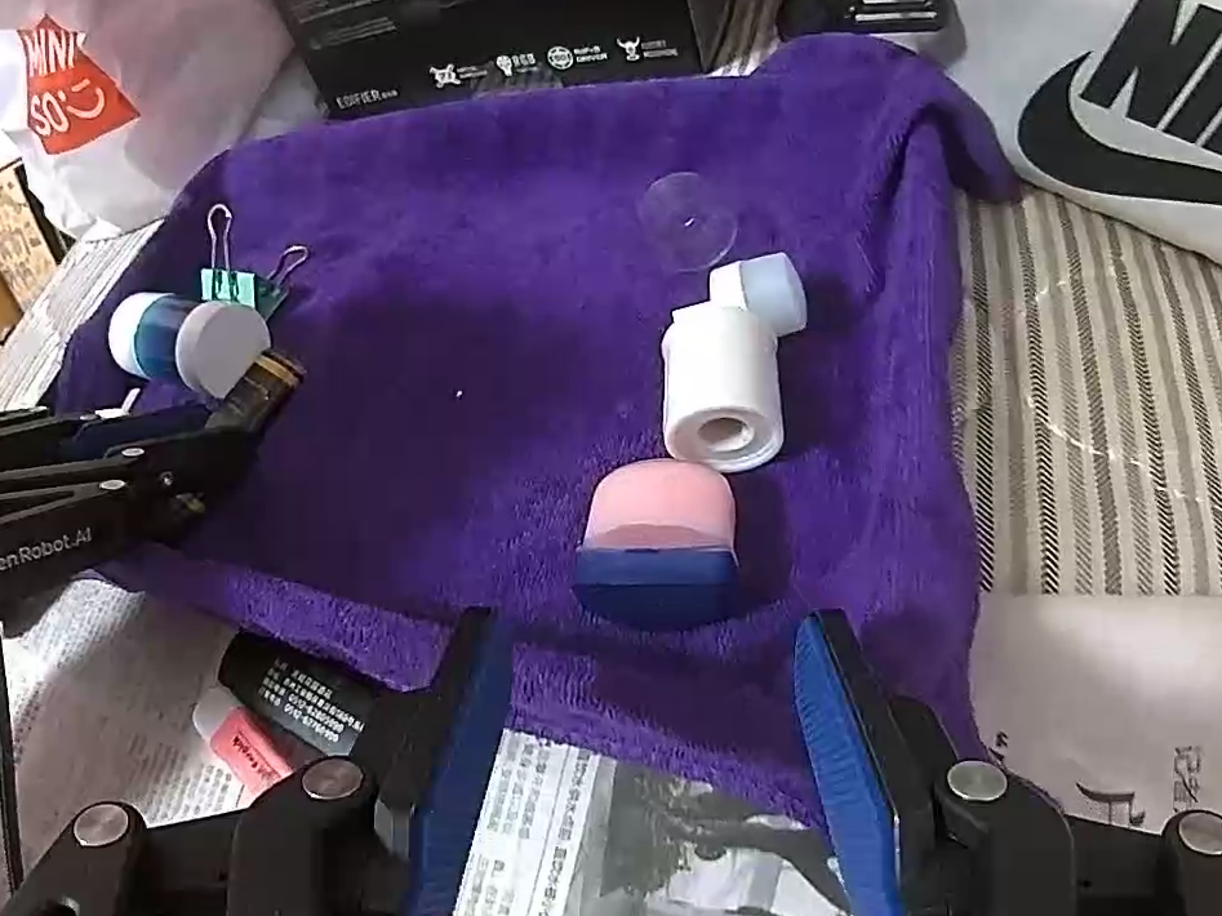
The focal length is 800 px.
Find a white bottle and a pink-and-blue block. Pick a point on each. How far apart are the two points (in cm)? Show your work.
White bottle: at (723, 388), depth ≈ 18.2 cm
Pink-and-blue block: at (658, 537), depth ≈ 17.2 cm
Offset across the image ≈ 3.6 cm
Depth offset = 18.2 − 17.2 = 1.0 cm
Total distance = √(offset across the image² + depth offset²) = √(3.6² + 1.0²) = 3.7 cm
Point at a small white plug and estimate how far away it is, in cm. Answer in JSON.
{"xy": [761, 294], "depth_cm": 20.5}
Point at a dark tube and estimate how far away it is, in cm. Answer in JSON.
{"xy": [290, 692], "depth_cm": 18.2}
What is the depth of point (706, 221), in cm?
23.8
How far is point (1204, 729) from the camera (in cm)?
13.0
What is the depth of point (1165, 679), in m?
0.140
